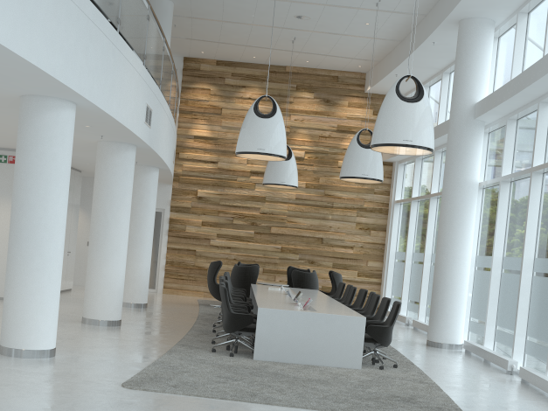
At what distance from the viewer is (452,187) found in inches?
576

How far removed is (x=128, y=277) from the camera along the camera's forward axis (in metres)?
16.7

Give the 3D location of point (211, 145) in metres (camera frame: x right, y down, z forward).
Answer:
(-1.76, -1.68, 22.05)

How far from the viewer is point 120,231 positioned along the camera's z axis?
13009mm

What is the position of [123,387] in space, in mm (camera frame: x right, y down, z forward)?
(-1544, 1868, 7796)

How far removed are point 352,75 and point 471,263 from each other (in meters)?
8.48

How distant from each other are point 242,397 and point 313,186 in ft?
47.4

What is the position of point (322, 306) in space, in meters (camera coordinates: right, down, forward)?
(0.75, 1.57, 12.00)

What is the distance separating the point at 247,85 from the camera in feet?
72.6

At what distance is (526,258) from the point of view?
40.0 ft

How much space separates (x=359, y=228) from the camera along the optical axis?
21983 millimetres

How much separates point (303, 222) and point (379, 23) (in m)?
6.50

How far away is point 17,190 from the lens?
9.17 meters

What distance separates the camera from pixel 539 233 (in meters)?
12.1

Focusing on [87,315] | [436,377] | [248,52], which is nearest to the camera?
[436,377]

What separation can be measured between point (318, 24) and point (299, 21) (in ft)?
1.46

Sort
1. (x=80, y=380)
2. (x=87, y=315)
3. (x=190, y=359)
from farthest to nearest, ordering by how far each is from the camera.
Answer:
1. (x=87, y=315)
2. (x=190, y=359)
3. (x=80, y=380)

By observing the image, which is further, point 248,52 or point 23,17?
point 248,52

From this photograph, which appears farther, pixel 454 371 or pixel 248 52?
pixel 248 52

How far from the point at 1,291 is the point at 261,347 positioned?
24.4 feet

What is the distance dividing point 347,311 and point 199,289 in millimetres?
10951

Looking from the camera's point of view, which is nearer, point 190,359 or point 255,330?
point 190,359

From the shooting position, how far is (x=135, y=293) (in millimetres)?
16668
